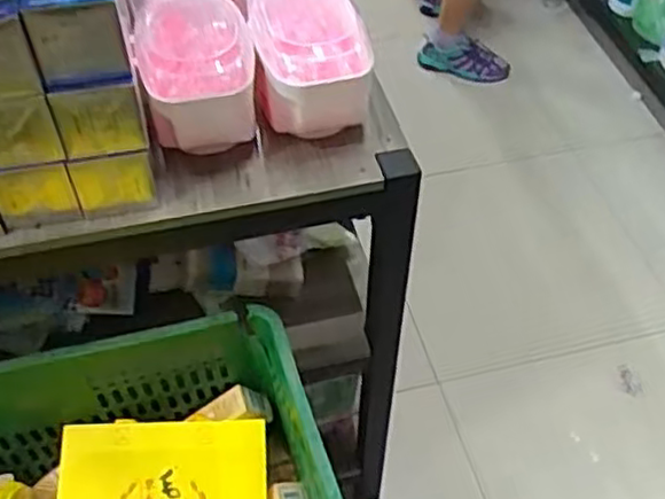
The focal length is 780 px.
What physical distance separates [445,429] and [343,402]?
0.392 metres

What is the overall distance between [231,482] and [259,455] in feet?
0.152

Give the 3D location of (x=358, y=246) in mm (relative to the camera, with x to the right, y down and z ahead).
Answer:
(38, -5, 1158)

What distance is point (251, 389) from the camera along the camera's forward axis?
1000 mm

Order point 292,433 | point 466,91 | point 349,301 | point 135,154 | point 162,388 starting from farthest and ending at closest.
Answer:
point 466,91 > point 349,301 > point 162,388 > point 292,433 > point 135,154

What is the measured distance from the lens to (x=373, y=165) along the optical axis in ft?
2.761

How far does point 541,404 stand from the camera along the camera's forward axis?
1.591 m

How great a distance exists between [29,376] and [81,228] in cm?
23.1

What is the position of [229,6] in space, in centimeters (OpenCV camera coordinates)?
(-10.5, -24.9, 81.6)

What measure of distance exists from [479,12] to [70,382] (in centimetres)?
180.9

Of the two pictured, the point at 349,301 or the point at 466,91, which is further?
the point at 466,91

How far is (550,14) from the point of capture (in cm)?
235.6

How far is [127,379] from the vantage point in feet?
3.074

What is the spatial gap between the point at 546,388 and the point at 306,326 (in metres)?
0.726

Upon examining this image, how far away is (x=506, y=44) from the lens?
2404 millimetres

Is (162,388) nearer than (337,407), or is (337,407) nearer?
(162,388)

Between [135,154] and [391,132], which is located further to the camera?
[391,132]

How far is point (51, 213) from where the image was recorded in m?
0.766

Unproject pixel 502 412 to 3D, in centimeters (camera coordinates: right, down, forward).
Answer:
(34.6, 33.1, 157.4)

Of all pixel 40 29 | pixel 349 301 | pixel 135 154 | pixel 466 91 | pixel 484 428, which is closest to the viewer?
pixel 40 29

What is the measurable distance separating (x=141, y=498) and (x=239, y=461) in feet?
0.400

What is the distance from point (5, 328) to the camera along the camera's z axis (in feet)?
3.337

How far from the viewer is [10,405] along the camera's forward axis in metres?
0.918
